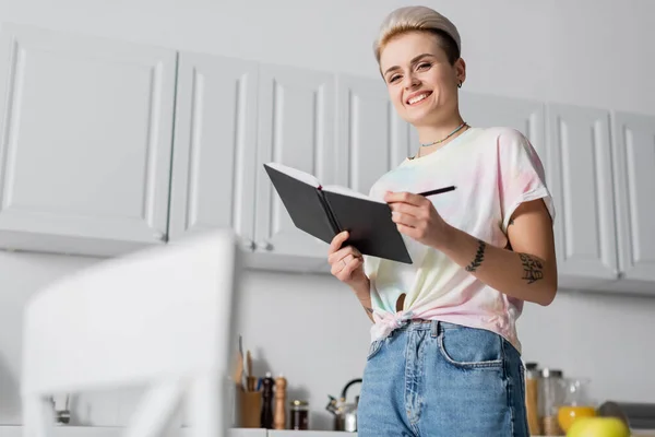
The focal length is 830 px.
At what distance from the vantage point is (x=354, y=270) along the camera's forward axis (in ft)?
4.71

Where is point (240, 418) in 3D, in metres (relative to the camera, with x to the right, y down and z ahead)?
(-0.32, 0.74, 3.07)

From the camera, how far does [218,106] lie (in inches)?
121

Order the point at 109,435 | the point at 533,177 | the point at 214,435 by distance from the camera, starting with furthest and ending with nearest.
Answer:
the point at 109,435 > the point at 533,177 > the point at 214,435

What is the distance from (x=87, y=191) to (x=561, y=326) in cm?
221

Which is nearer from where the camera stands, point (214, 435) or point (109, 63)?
point (214, 435)

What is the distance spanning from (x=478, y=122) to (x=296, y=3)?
40.5 inches

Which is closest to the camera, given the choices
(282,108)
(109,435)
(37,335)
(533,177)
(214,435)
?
(214,435)

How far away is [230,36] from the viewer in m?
3.63

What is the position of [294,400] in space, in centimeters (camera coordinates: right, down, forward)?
(-13, 73, 332)

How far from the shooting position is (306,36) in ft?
12.3

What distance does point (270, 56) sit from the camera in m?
3.67

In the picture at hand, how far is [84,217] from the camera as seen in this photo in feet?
9.24

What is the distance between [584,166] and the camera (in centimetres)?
356

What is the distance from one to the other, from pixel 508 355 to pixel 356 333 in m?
2.25

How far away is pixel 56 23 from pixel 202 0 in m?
0.63

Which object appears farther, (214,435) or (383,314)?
(383,314)

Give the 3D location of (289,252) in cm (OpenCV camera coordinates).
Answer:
(-14, 13, 305)

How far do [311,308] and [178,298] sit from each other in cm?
292

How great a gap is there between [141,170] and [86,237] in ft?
0.98

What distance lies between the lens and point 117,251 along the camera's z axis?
3.09 meters

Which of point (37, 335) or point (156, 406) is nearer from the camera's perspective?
point (156, 406)

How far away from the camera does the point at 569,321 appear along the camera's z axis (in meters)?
3.81
